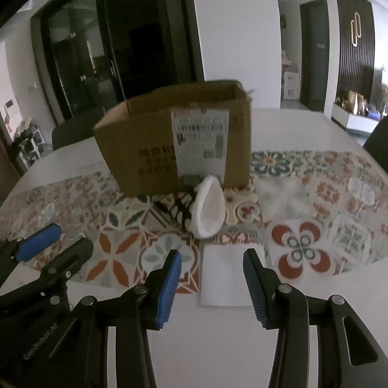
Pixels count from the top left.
nearer the camera, the cardboard box @ <179, 149> or the spot at <255, 177> ... cardboard box @ <179, 149>
larger camera distance the spot at <317, 70> or the spot at <95, 195> ... spot at <317, 70>
distance the spot at <349, 151> to the cardboard box @ <179, 149> (inches) ... 17.2
the spot at <122, 163> depth value (inches) ... 11.2
camera range to the spot at <209, 303> (inches) ... 7.2
the spot at <349, 151> camera depth (inches) ... 13.6
